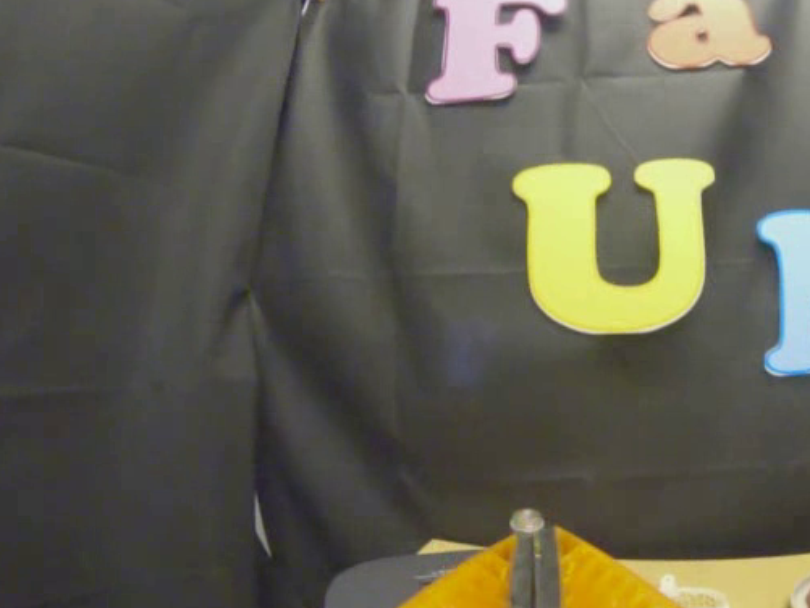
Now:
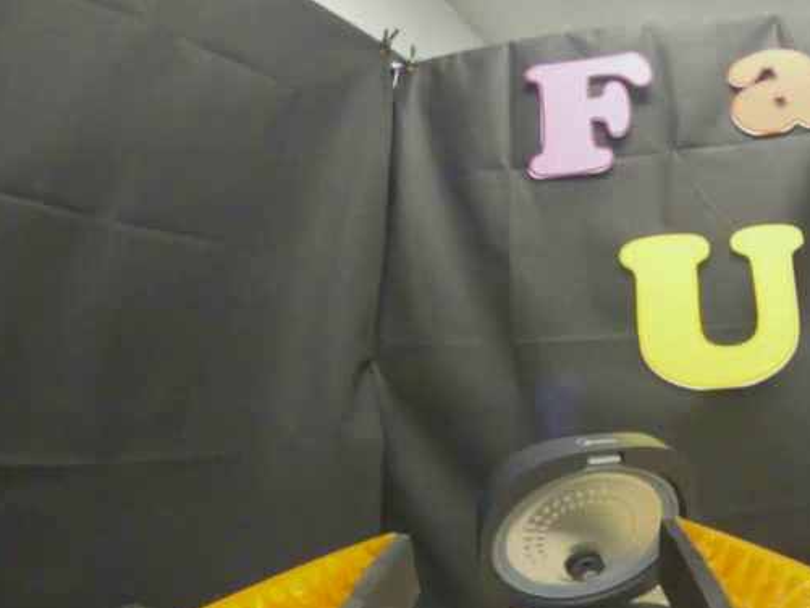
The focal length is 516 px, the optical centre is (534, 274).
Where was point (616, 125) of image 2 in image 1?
[523, 52]
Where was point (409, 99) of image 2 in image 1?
[315, 27]
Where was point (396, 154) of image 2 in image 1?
[294, 81]
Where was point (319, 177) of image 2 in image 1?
[208, 101]
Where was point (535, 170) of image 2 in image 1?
[433, 95]
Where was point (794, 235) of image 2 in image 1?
[705, 172]
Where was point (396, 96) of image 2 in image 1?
[302, 24]
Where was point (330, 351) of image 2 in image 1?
[204, 284]
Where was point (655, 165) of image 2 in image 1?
[560, 94]
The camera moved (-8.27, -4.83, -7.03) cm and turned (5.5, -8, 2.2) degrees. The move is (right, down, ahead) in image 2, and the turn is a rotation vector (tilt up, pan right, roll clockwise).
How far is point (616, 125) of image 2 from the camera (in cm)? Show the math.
In image 1: (523, 52)
Lens distortion: too large to triangulate
Depth ≈ 106.3 cm
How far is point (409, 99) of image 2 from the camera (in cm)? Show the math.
In image 1: (315, 27)
Lens distortion: too large to triangulate
Depth ≈ 127.1 cm
